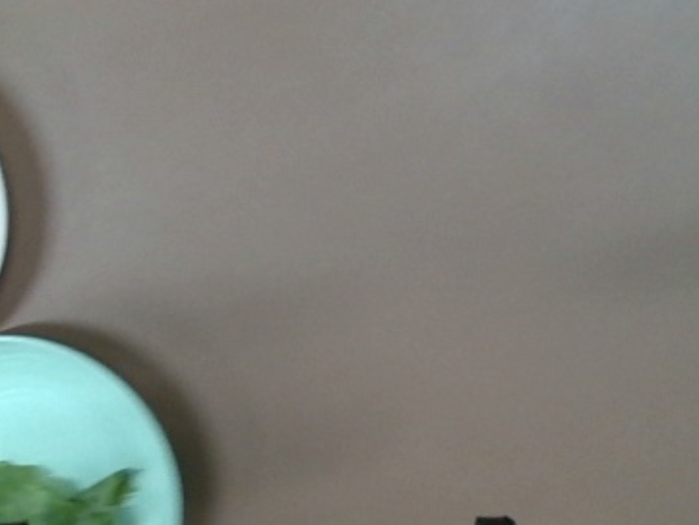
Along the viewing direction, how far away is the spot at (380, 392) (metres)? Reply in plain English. It's 0.441 meters away.
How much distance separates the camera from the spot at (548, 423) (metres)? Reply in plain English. 0.438 meters.
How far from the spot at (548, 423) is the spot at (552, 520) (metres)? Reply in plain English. I'd say 0.060 meters.
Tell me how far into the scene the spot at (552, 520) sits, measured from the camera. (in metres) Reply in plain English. Roughly 0.447 meters from the viewpoint.
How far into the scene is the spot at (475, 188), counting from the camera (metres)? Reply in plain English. Estimated at 0.418 meters.
